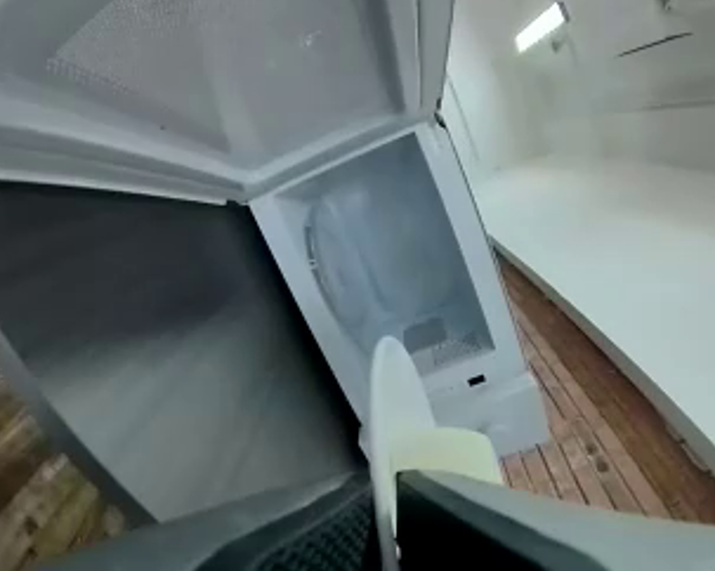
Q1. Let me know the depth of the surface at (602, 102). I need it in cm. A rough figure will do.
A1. Its depth is about 283 cm.

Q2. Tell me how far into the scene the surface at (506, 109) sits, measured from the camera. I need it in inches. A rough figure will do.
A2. About 169 in from the camera.

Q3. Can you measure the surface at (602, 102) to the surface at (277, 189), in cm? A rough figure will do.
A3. That's roughly 385 cm.

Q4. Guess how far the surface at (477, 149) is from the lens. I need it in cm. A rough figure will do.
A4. Estimated at 458 cm.

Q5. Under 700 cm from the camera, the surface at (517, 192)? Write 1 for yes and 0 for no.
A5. 1

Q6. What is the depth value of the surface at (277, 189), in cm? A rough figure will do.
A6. Maybe 40 cm.

